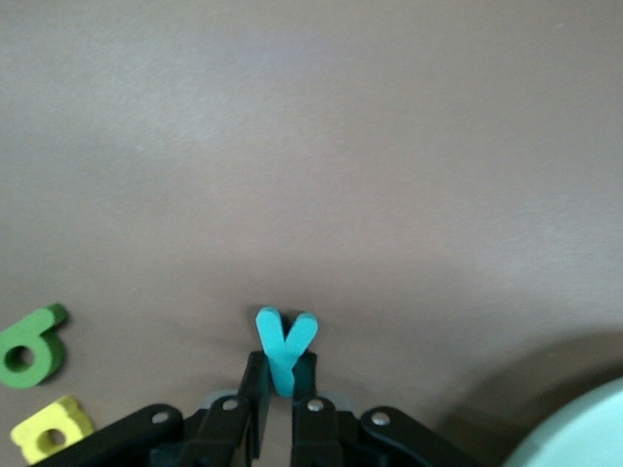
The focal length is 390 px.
Prompt: What depth would a depth sensor at the camera report for point column 165, row 268? Report lengths in millimeters. A rough figure will do. Answer in a sentence.
Response: It's roughly 158 millimeters from the lens.

Prompt: I want to know how far point column 99, row 39 is from the camera. Report lengths in millimeters. A rough figure will do. Tell me briefly.
Response: 152 millimeters.

Prompt: In three-dimensional space, how far apart are point column 589, row 364 and point column 197, row 205? Report lengths in millimeters. A rough figure will do. Answer in a sentence.
Response: I'd say 174 millimeters.

Prompt: In this picture, how far from the camera is point column 197, row 205? Report lengths in millimeters. A rough figure will do. Tell me briefly.
Response: Somewhere near 156 millimeters.

Prompt: Estimate the distance between the camera and point column 589, row 364. Report lengths in millimeters. A rough figure will do. Tell me briefly.
Response: Approximately 161 millimeters.

